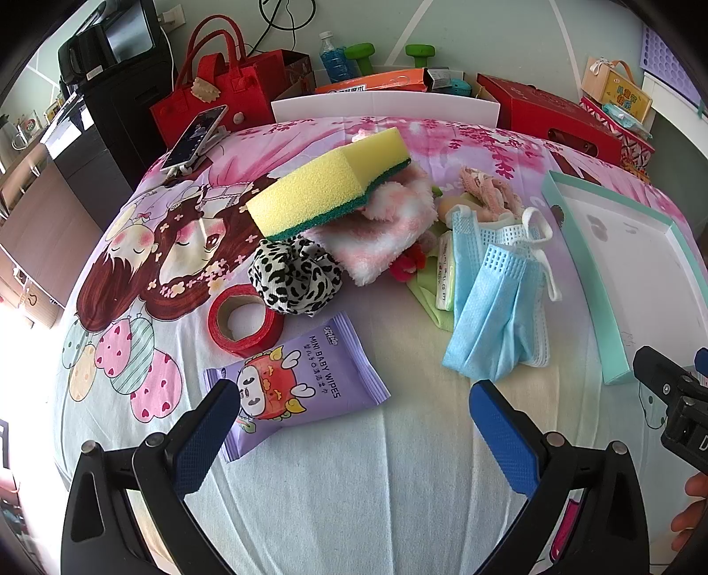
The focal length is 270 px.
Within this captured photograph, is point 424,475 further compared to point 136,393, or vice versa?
point 136,393

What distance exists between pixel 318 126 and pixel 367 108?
102 millimetres

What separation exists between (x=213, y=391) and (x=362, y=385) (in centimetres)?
8.1

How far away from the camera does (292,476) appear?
0.133 m

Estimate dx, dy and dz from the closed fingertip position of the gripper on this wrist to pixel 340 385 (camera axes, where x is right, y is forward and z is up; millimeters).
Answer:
(-6, 13, -9)

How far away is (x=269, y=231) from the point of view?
0.467ft

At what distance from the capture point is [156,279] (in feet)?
0.737

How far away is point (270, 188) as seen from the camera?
12.8 centimetres

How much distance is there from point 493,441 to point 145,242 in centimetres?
36.5

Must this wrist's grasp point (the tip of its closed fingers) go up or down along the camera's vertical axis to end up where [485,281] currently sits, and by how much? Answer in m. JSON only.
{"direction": "up", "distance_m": 0.046}

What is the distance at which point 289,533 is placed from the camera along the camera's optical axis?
0.373ft

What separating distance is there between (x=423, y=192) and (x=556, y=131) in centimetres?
50.9

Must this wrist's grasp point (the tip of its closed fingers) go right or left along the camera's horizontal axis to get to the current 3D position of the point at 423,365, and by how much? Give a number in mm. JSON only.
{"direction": "right", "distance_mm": 44}

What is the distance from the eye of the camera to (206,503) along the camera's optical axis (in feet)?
0.401

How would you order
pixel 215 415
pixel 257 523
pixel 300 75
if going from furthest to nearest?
pixel 300 75 > pixel 257 523 > pixel 215 415

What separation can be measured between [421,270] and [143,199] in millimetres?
389

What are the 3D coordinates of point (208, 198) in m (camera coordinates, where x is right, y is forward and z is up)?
(-0.176, 0.280, 0.129)

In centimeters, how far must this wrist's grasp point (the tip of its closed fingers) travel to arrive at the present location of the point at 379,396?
2.5

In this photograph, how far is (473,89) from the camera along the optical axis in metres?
0.444

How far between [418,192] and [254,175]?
0.229 m

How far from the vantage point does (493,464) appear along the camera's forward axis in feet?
0.407

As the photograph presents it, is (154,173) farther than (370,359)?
Yes

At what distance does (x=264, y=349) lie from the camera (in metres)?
0.171

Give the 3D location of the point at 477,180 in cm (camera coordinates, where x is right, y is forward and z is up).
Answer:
(11.2, 20.9, 11.2)

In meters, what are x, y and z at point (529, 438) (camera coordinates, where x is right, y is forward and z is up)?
(0.054, 0.062, -0.041)

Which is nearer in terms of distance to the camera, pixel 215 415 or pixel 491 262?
pixel 215 415

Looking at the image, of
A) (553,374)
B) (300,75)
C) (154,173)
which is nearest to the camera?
(553,374)
